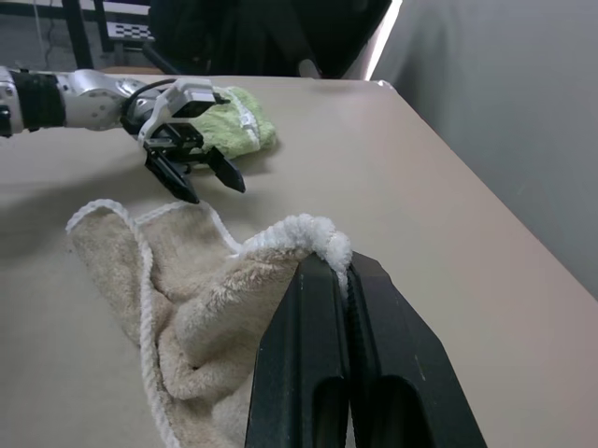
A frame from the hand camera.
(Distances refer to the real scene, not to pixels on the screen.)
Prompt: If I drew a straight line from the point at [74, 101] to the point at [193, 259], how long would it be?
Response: 20.8 cm

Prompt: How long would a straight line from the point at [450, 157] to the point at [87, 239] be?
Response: 61.8 cm

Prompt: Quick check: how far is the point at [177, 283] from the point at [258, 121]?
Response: 30.4 cm

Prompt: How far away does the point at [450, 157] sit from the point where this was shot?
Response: 69.9 cm

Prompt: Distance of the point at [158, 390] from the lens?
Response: 29.5 cm

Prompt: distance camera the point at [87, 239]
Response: 37.4 cm

